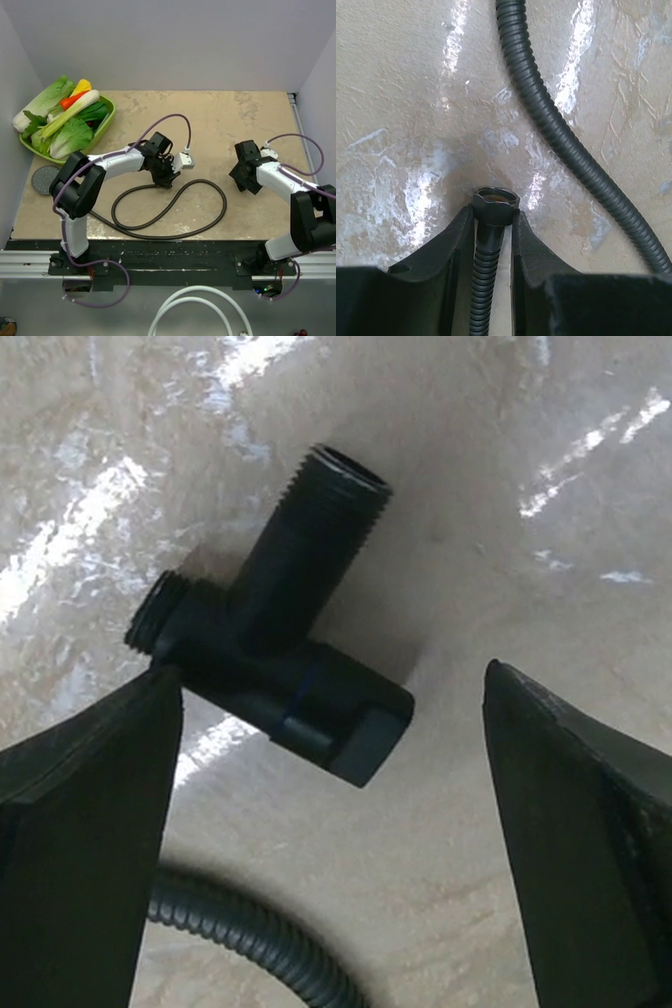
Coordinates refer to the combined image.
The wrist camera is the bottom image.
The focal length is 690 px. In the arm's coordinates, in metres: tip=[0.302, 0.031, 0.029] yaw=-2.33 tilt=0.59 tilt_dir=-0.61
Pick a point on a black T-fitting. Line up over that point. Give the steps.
Black T-fitting: at (264, 630)
Where the gripper would land: (335, 670)
Gap right in the image ≈ -0.015 m
Gap up in the image ≈ 0.010 m
Image right, in the arm's axes = (cos(yaw), sin(yaw)) = (cos(-2.33), sin(-2.33)) = (-0.688, -0.725)
Image up, in the arm's axes = (-sin(yaw), cos(yaw)) = (0.725, -0.688)
Move = gap right * image right + gap up * image up = -0.015 * (-0.688, -0.725) + 0.010 * (0.725, -0.688) = (0.018, 0.004) m
Goal = tip + move = (0.302, 0.031) + (0.018, 0.004) = (0.320, 0.035) m
Length of the move = sqrt(0.018^2 + 0.004^2) = 0.018 m
Lined up to begin with (within 0.02 m)? 0.018 < 0.02, so yes
